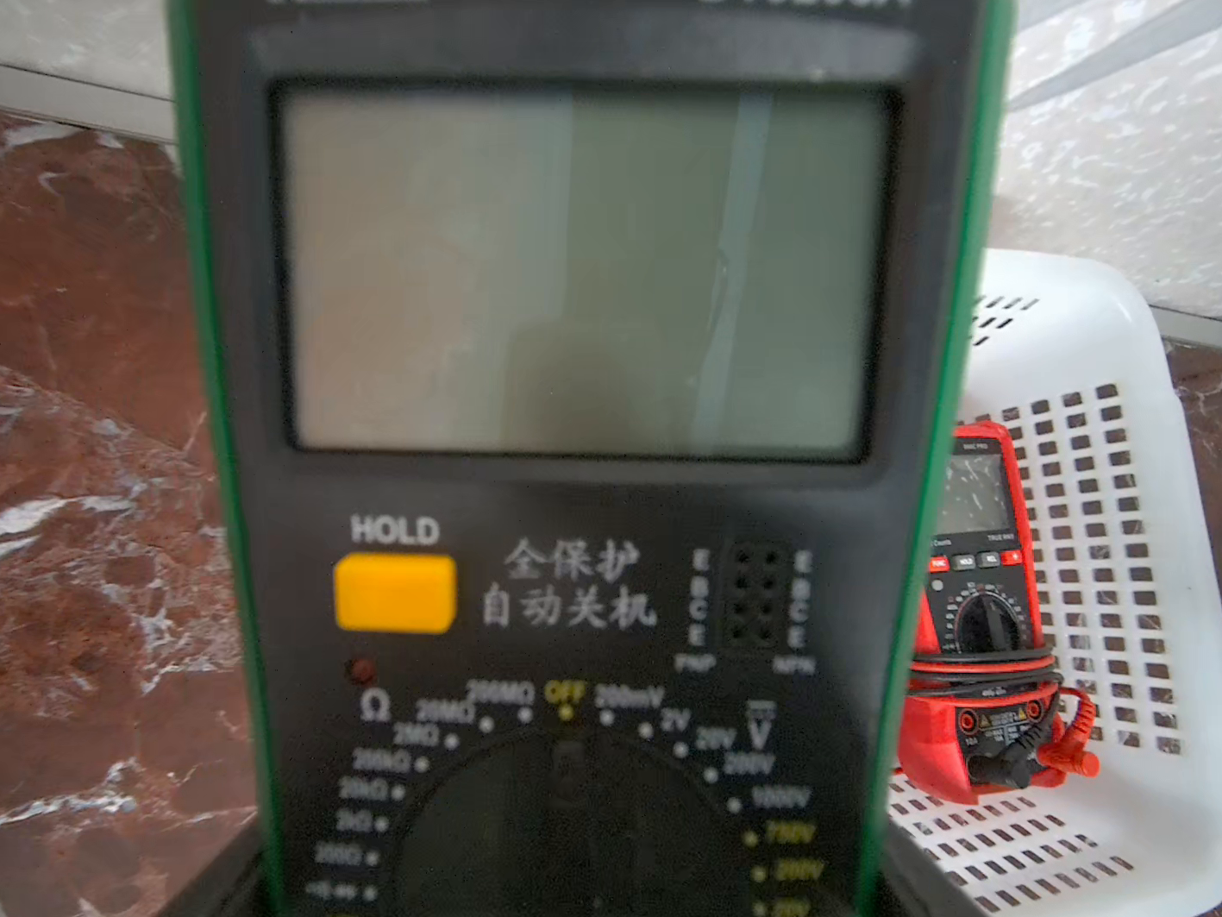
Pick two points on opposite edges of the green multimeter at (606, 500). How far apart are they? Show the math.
Actual span ≈ 8.2 cm
Opposite edges: (224, 500), (934, 500)
Span in pixels = 934 - 224 = 710 px
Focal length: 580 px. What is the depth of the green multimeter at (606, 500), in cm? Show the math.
Distance = focal length × actual span / span in pixels = 580 × 8.2 / 710 = 6.7 cm
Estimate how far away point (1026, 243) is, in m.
0.391
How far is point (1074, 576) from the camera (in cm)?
28.4
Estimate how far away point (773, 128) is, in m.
0.061
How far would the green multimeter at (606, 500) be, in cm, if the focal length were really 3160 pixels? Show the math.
Distance = focal length × actual span / span in pixels = 3160 × 8.2 / 710 = 36.5 cm
